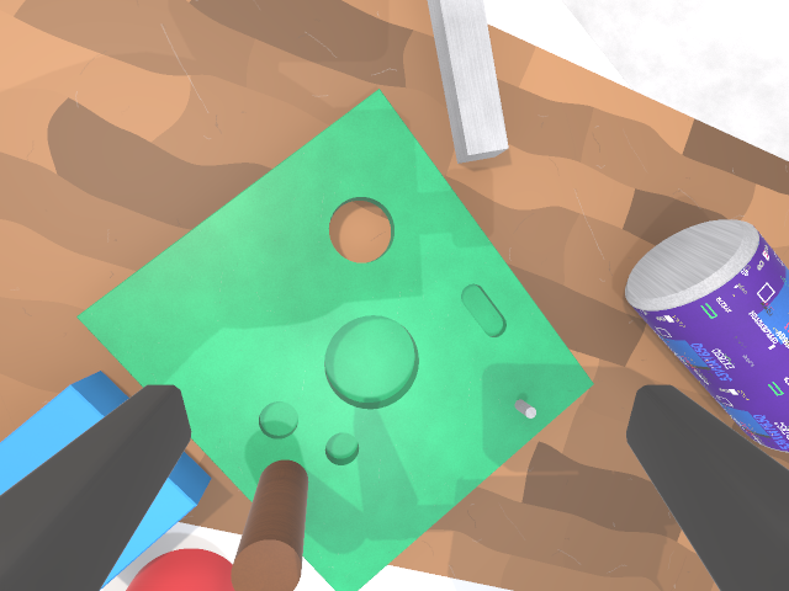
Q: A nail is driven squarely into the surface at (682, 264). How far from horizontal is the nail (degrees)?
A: Roughly 0 degrees.
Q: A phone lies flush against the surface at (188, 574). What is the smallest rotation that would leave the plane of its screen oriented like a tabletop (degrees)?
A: Roughly 89 degrees.
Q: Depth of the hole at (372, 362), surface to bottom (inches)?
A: Roughly 0.4in.
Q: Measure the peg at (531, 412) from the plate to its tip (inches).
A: Roughly 0.5in.
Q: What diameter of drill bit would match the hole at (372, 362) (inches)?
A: Roughly 2.0in.
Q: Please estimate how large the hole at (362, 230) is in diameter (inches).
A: Roughly 1.3in.
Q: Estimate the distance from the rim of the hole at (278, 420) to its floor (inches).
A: Roughly 0.2in.
